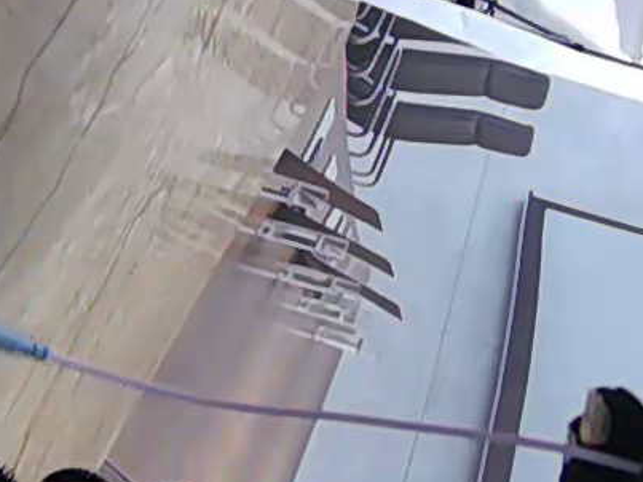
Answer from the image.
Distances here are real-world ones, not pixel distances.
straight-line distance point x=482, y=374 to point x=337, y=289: 16.8 cm
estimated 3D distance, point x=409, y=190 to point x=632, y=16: 335.3 cm
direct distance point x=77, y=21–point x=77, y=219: 10.3 cm
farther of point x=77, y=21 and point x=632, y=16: Point x=632, y=16
